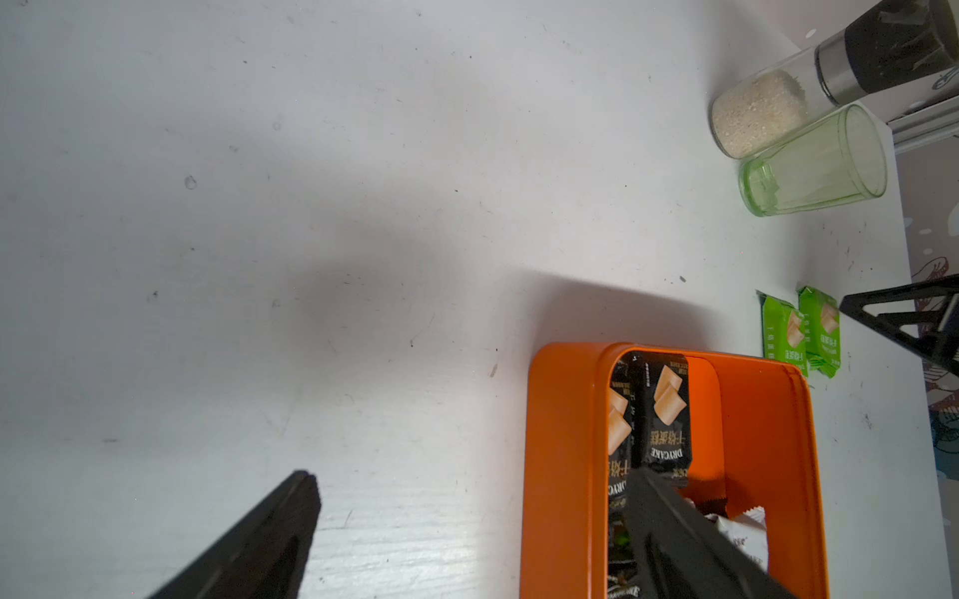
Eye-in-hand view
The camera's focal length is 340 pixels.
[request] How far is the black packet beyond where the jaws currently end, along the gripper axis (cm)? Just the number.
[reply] 8.9
